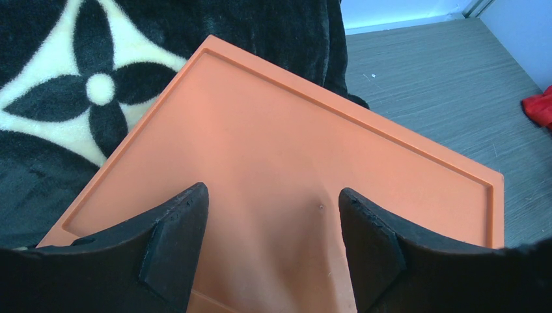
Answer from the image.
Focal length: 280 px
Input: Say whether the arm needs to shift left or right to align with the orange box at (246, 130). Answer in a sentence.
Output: With the gripper as reference, the orange box sits to the left.
